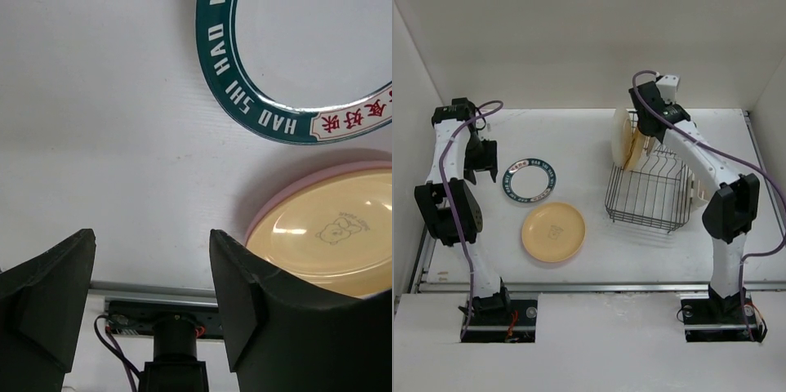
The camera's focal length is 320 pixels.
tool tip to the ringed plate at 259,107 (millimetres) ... 139
